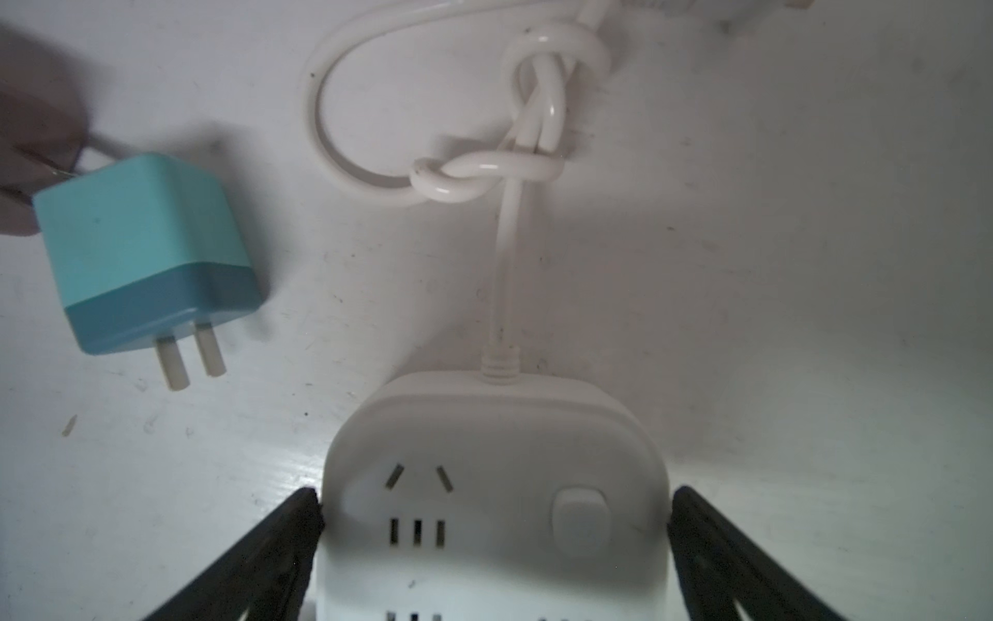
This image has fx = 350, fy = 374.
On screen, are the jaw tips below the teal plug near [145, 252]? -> Yes.
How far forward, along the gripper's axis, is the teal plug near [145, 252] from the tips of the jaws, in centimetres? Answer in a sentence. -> The remaining forward travel before the fingers are even with the teal plug near [145, 252] is 3.1 centimetres.
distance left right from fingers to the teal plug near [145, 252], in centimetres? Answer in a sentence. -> With respect to the gripper tips, the lateral displacement of the teal plug near [145, 252] is 9.5 centimetres to the left.
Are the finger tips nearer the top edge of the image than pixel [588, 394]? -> No.
